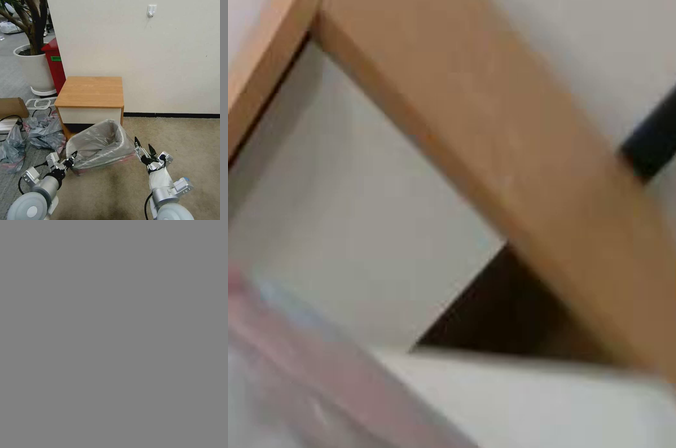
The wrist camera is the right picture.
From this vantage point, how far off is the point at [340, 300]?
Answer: 42.5 cm
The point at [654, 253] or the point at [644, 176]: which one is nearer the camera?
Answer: the point at [654, 253]
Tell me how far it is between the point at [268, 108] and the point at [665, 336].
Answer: 33.7 cm
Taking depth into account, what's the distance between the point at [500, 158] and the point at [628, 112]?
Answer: 39.7 cm
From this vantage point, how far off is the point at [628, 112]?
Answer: 78.4 cm
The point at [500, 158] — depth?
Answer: 43.5 cm
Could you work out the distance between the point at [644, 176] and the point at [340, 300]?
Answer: 49.0 cm
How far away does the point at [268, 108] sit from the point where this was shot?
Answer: 35.6 cm
